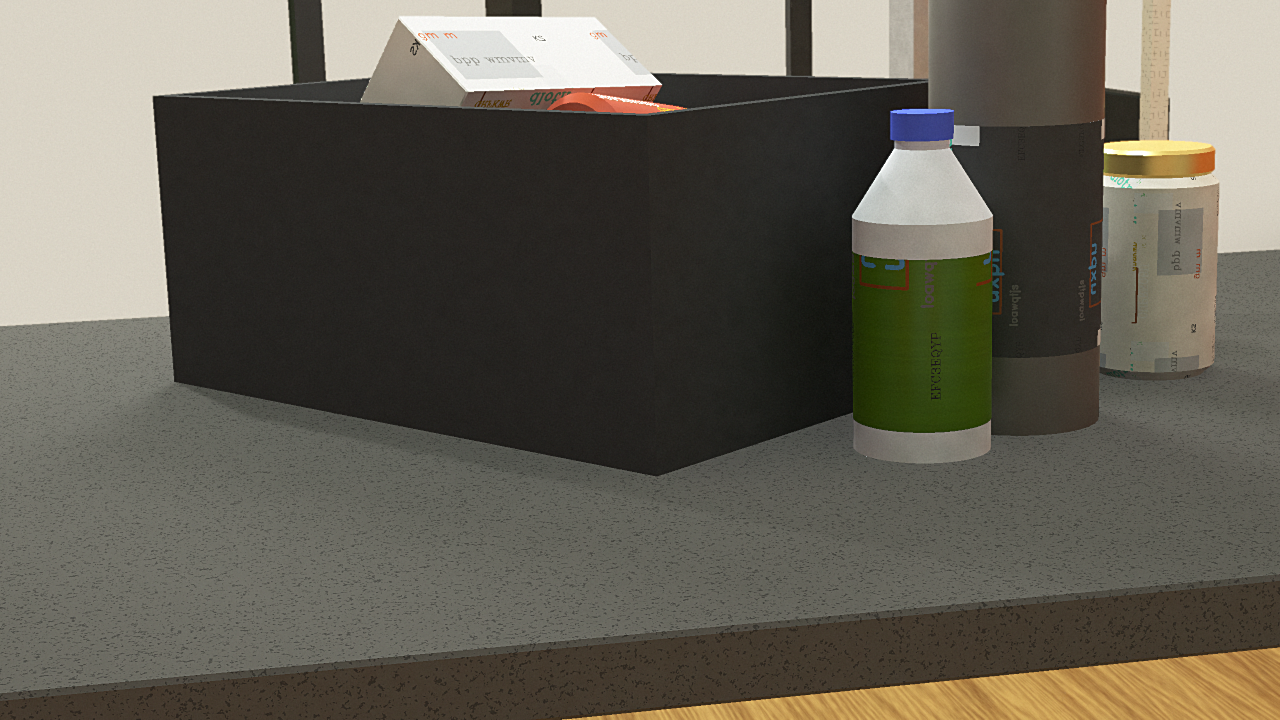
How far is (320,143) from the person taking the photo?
3.449 ft

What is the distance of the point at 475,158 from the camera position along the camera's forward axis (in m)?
0.97

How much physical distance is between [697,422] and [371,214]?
0.22m

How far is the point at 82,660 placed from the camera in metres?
0.70

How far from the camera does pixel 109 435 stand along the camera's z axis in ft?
3.43

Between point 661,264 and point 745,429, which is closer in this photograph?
point 661,264

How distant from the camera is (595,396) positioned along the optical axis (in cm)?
94.9

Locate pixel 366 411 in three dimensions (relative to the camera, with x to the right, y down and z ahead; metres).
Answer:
(-0.148, 0.028, 1.064)

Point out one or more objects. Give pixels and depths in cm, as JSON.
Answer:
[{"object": "bottle", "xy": [922, 302], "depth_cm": 92.5}]

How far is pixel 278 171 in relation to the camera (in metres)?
1.08

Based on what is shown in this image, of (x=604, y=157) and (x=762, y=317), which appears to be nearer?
(x=604, y=157)

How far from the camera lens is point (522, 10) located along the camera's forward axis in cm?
398.8

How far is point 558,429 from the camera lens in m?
0.97

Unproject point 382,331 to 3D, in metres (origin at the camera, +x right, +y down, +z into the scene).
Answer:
(-0.137, -0.015, 1.044)

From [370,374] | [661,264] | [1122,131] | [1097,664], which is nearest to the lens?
[1097,664]

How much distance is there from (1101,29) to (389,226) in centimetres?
37.4

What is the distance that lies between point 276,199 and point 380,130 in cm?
9.8

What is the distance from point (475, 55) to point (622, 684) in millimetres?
468
